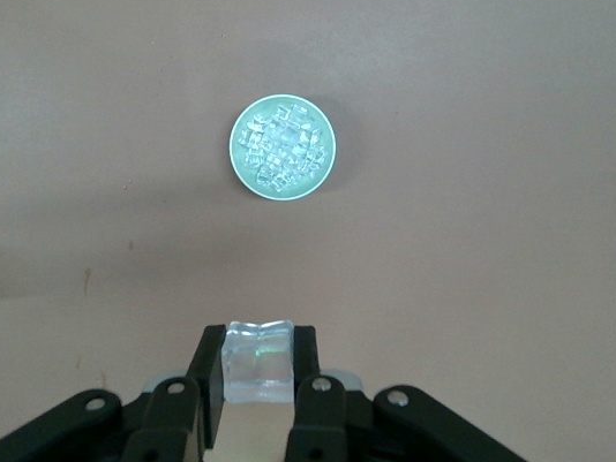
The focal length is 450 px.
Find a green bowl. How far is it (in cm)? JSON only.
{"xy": [267, 105], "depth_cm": 57.2}
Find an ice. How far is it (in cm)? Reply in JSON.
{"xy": [256, 351], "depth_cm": 15.1}
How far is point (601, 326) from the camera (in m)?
0.664
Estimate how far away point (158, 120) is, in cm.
61.0
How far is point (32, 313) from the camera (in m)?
0.663
